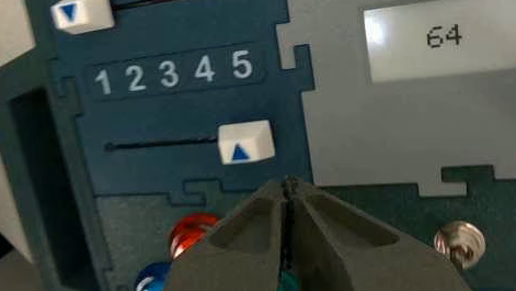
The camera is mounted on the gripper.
To slide the display away from the centre of the photo, which side of it should you push on, left or right? Answer in JSON. Answer: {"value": "left"}
Sweeping the top slider @ (82, 13) farther from the display: fingers go on which side of the top slider @ (82, 13), left or right, in the camera view? Answer in JSON. Answer: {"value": "right"}
Suppose the wrist-camera picture is spun 180 degrees. Of the display or the bottom slider @ (244, 141), which ends up closer to the image's bottom? Answer in JSON. Answer: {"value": "the display"}
In the camera's view, which way would the bottom slider @ (244, 141) need to slide to line up with the top slider @ (82, 13): left or right? Answer in JSON. Answer: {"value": "left"}
